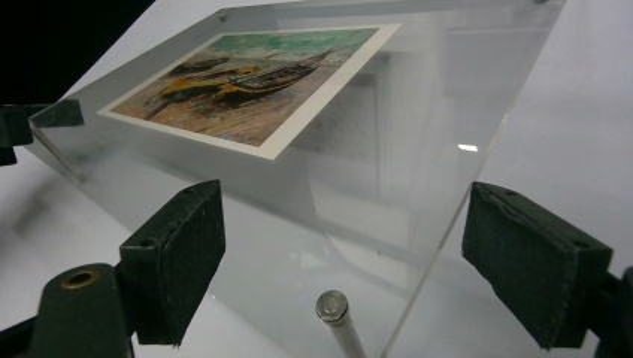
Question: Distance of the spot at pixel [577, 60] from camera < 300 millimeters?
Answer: yep

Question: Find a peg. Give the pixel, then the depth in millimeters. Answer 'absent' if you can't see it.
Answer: [336, 316], 74 millimeters

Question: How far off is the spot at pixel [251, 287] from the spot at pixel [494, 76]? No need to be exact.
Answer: 171 millimeters

